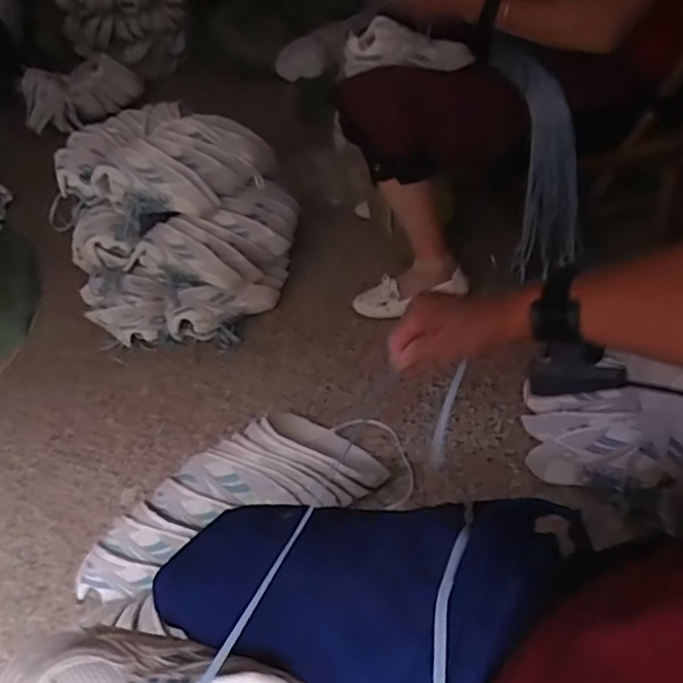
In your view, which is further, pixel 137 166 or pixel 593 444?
pixel 137 166

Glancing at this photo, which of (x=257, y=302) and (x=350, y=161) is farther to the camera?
(x=350, y=161)

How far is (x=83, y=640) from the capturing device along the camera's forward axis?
0.45m

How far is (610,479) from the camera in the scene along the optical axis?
0.88m

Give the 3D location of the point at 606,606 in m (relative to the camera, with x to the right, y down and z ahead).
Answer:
(0.134, 0.134, 0.312)

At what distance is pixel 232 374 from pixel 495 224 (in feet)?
2.02

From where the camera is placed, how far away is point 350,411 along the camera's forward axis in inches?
44.76

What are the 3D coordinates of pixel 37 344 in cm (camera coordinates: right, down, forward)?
(-73.4, 0.6, 148.6)

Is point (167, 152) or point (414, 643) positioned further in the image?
point (167, 152)

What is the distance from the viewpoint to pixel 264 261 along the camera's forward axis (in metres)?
1.36

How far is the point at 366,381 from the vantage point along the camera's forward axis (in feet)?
3.90

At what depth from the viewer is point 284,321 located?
134.6 cm

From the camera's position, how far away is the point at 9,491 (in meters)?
1.15

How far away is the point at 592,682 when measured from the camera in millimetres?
274

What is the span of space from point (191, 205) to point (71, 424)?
20.10 inches

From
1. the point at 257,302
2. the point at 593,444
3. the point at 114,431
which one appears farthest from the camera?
the point at 257,302

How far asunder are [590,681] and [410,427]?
818 millimetres

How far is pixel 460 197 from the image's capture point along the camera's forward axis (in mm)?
1193

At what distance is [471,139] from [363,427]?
0.54m

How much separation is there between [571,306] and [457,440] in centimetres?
62.0

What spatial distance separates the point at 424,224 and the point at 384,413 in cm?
40.2

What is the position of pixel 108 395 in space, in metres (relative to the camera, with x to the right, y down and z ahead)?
(-0.490, 0.114, 1.295)

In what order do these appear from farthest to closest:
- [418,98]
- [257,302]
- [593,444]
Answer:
[257,302]
[418,98]
[593,444]
